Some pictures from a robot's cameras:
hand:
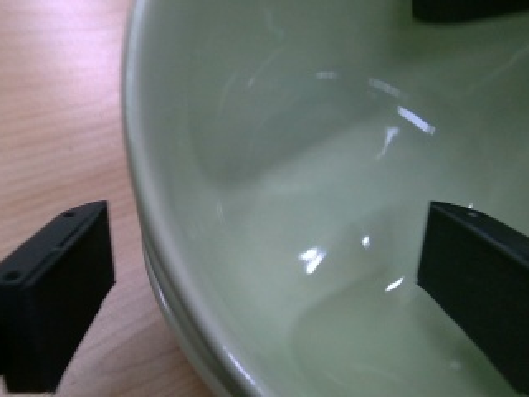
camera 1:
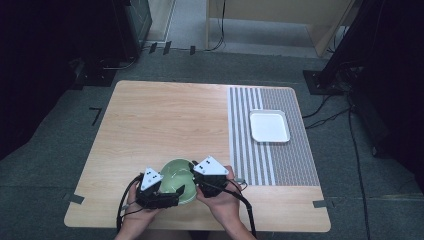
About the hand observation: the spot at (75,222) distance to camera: 77 millimetres
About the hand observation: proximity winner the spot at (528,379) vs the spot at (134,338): The spot at (528,379)
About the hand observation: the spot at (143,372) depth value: 122 millimetres
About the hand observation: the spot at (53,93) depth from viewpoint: 184 millimetres
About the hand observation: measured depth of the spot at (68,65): 198 millimetres
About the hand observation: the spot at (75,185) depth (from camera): 156 millimetres
